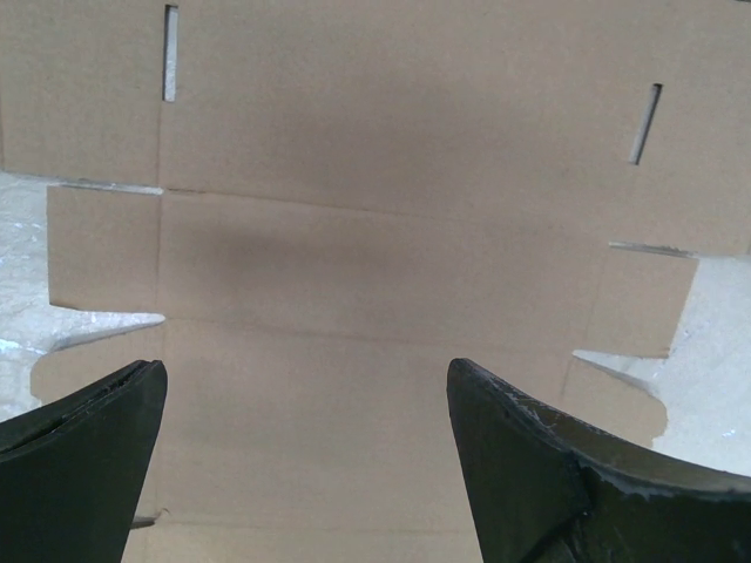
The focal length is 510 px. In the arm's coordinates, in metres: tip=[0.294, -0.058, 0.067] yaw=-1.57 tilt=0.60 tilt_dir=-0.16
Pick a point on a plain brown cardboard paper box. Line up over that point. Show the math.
Plain brown cardboard paper box: pixel (383, 151)
Going straight down, the gripper lands at: (295, 318)
Offset right in the picture ≈ 0.032 m
Offset up in the picture ≈ 0.064 m
Picture right, in the arm's axes = (cos(yaw), sin(yaw)) = (cos(-1.57), sin(-1.57)) = (0.001, -1.000)
Picture up, in the arm's axes = (-sin(yaw), cos(yaw)) = (1.000, 0.001)
Move = offset right × picture right + offset up × picture up = 0.032 × (0.001, -1.000) + 0.064 × (1.000, 0.001) = (0.064, -0.032) m
Target = tip + move = (0.294, -0.058) + (0.064, -0.032) = (0.358, -0.090) m
Length of the move = √(0.064² + (-0.032)²) = 0.072 m
Lined up before moving (within 0.02 m)? 0.072 ≥ 0.02, so no
